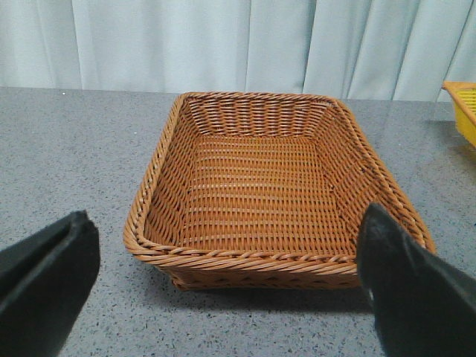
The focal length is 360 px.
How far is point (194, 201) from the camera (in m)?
0.402
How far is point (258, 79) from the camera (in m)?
0.709
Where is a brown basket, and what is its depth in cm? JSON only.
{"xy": [260, 187], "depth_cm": 43.6}
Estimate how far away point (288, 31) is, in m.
0.665
